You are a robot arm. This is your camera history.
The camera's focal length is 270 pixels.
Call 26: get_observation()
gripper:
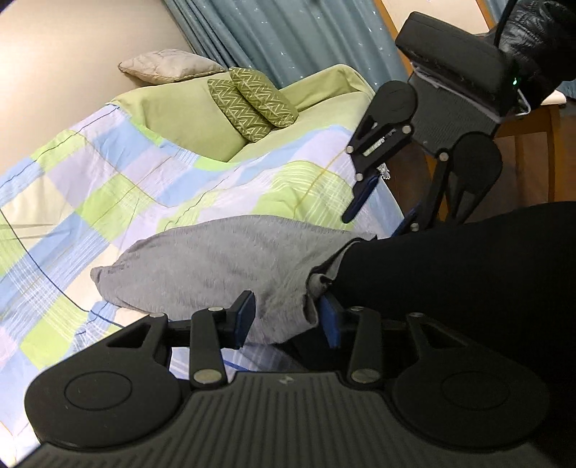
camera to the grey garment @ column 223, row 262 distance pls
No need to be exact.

approximately 25 cm

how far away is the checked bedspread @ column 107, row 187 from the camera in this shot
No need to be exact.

approximately 60 cm

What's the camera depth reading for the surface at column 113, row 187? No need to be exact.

approximately 61 cm

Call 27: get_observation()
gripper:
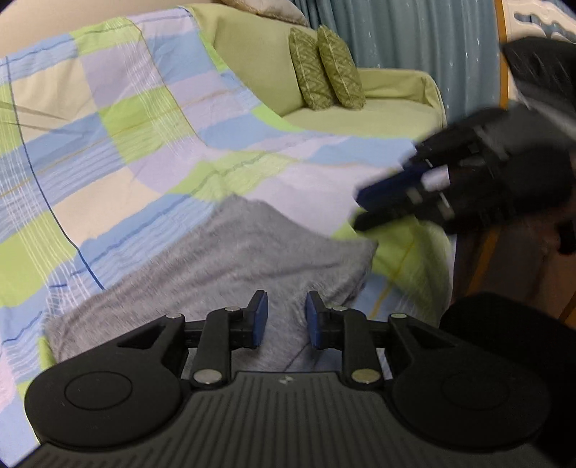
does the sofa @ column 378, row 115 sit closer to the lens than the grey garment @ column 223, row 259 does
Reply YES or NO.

NO

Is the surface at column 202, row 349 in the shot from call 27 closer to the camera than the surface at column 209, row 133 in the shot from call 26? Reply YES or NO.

YES

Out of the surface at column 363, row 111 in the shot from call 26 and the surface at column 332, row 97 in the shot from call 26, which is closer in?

the surface at column 363, row 111 in the shot from call 26

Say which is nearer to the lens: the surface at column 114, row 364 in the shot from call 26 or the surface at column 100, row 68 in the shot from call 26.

the surface at column 114, row 364 in the shot from call 26

